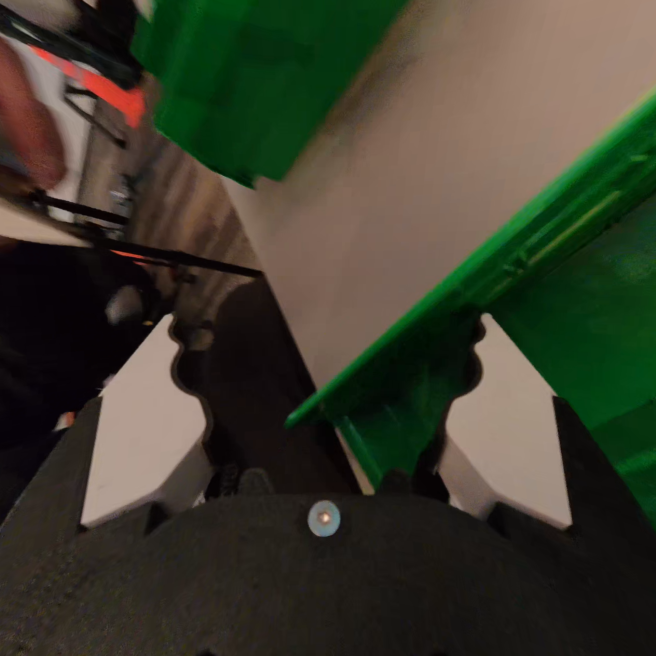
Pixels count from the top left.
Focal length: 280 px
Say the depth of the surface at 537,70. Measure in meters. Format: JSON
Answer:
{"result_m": 0.169}
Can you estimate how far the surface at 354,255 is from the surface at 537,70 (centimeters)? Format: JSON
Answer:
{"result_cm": 16.3}
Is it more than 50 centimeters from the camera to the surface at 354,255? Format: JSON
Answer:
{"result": false}
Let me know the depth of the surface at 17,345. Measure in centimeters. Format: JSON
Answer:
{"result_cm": 29.4}
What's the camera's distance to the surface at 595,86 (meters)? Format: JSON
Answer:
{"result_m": 0.153}
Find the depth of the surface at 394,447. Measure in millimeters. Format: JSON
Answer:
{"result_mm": 186}
